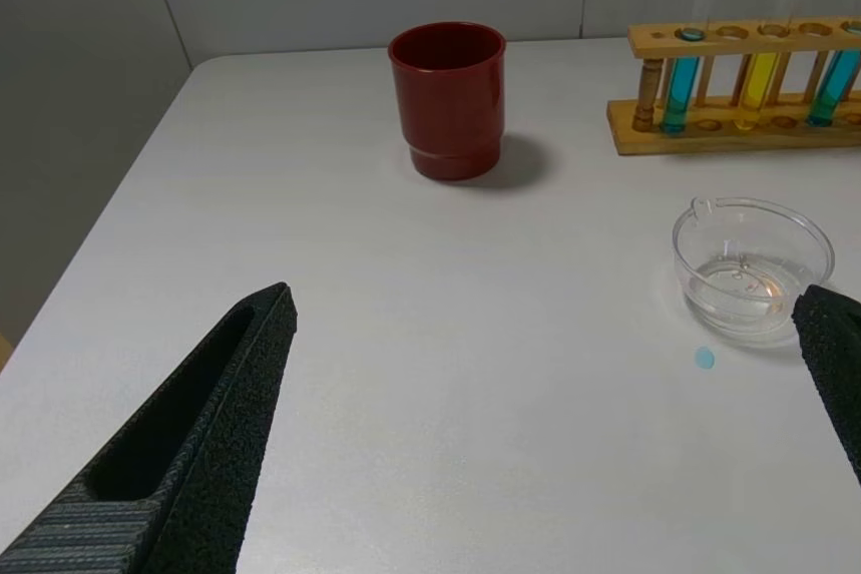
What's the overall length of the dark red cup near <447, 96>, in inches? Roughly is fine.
Around 5 inches, longest side.

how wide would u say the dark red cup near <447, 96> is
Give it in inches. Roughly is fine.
3 inches wide.

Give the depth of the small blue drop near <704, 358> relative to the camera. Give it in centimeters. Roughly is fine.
Maybe 36 centimeters.

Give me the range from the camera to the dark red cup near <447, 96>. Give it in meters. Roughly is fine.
0.43 meters from the camera.

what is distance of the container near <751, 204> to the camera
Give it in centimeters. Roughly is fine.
Depth: 40 centimeters.

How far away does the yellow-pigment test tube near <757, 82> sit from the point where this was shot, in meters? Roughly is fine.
The camera is 0.49 meters from the yellow-pigment test tube near <757, 82>.

